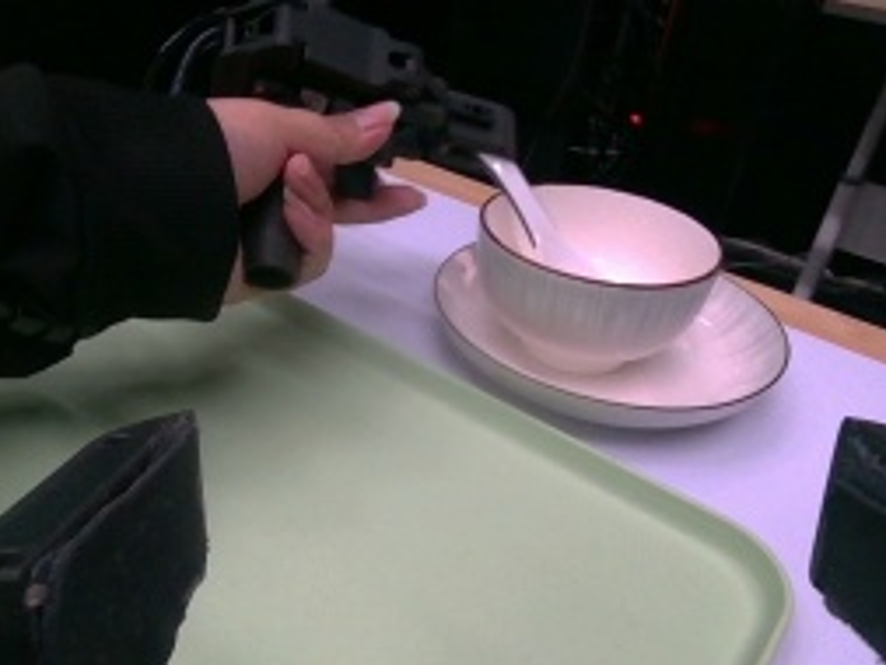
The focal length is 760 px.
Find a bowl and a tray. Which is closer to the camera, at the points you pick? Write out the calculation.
Bowl: pixel (590, 320), depth ≈ 32.5 cm
Tray: pixel (481, 631), depth ≈ 25.0 cm
Depths: 25.0 < 32.5
Closer: tray
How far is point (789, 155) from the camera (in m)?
1.756
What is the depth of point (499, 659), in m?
0.242
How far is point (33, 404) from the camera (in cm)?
31.7
